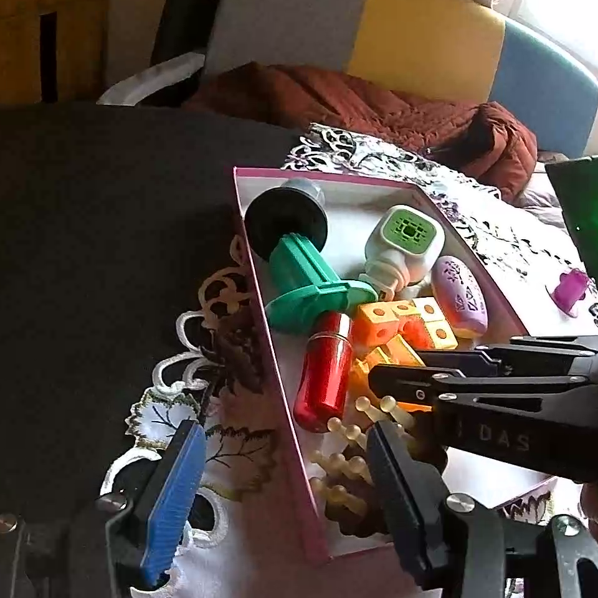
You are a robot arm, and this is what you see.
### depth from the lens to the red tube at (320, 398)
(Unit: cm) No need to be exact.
19

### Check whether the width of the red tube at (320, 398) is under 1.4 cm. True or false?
false

